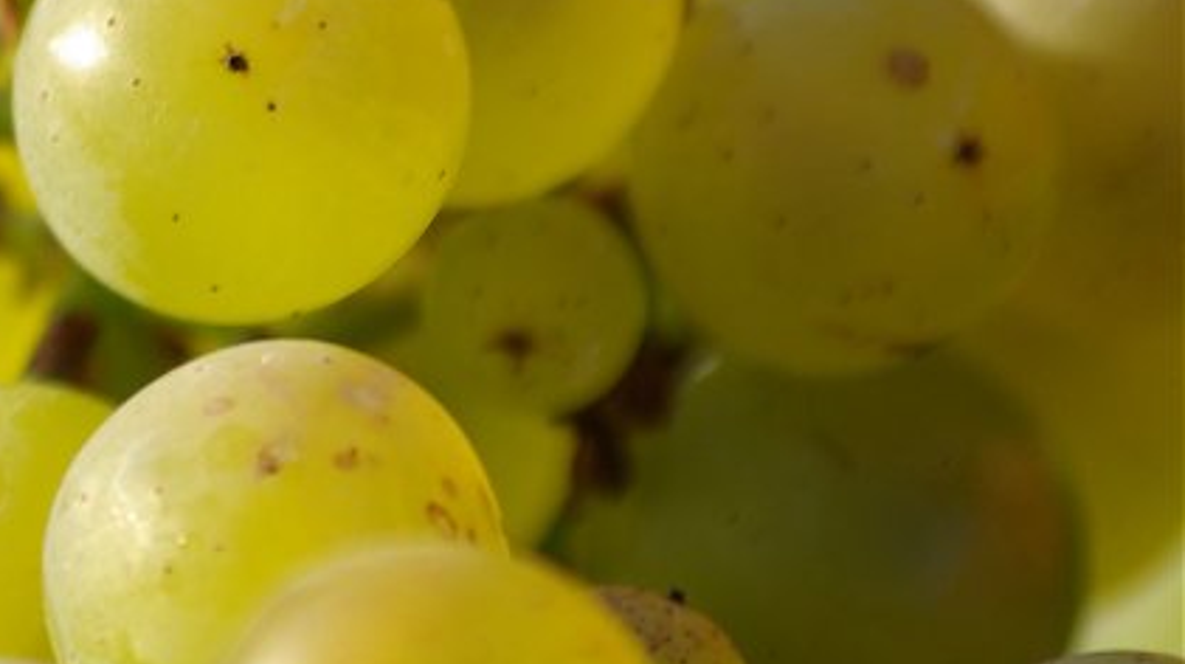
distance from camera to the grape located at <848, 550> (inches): 5
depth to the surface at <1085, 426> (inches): 6
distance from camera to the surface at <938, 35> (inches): 5
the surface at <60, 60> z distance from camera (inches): 5
